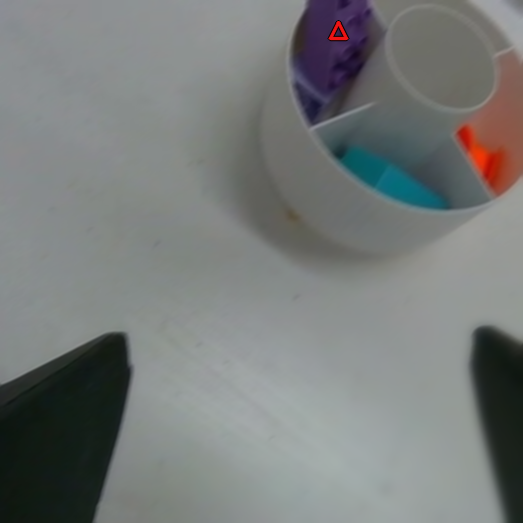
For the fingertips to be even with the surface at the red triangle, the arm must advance 8.3 inches.
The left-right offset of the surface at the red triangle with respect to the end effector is 0.6 inches right.
